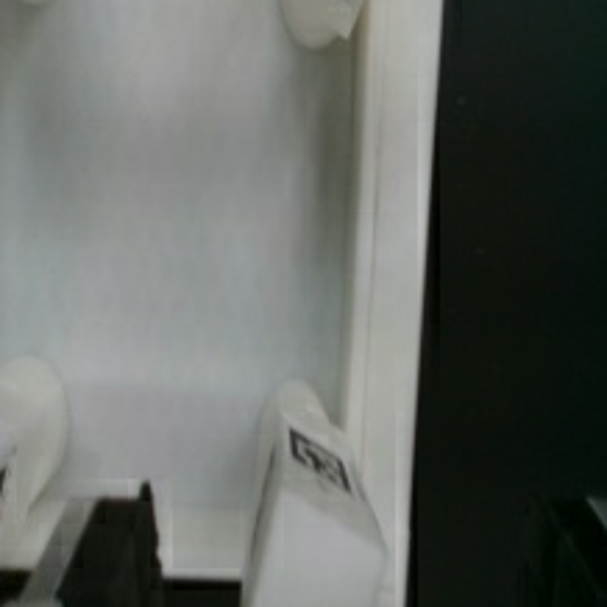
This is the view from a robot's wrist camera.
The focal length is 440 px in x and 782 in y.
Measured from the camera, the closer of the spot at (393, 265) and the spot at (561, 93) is the spot at (393, 265).
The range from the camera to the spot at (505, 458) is 0.208 m.
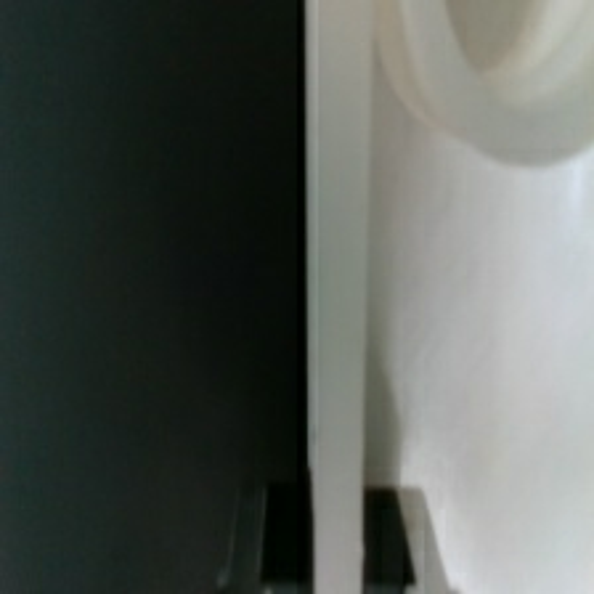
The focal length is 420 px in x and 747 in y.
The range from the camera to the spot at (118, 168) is 0.086 m.
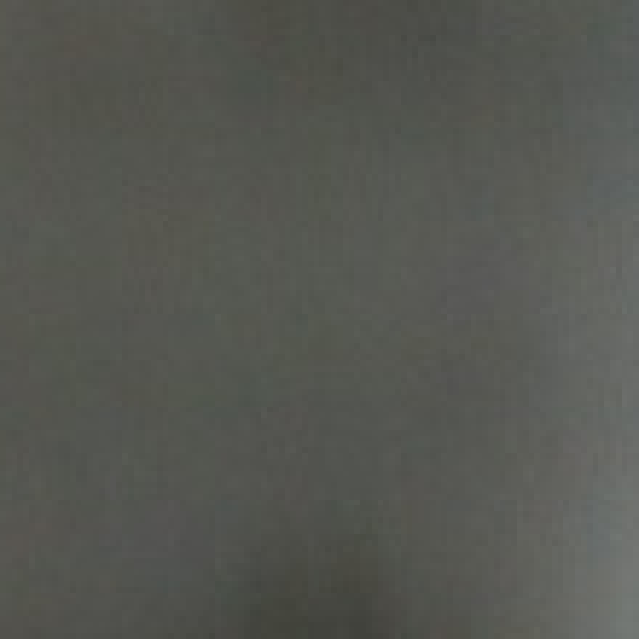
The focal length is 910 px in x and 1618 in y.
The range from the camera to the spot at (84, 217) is 0.125 m.
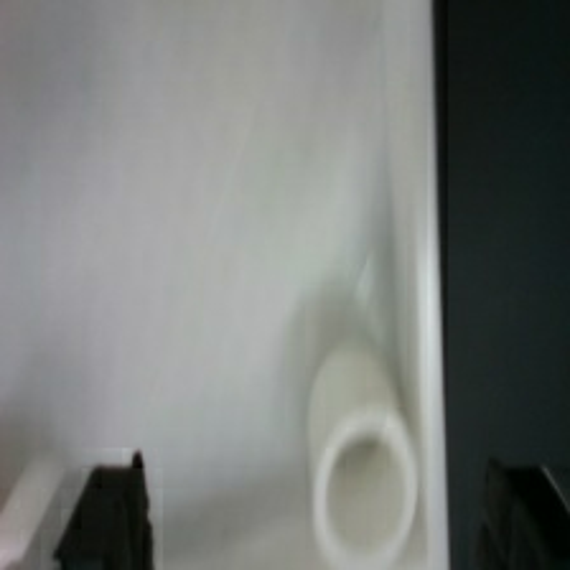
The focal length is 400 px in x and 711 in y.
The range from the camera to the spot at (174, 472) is 0.160 m.
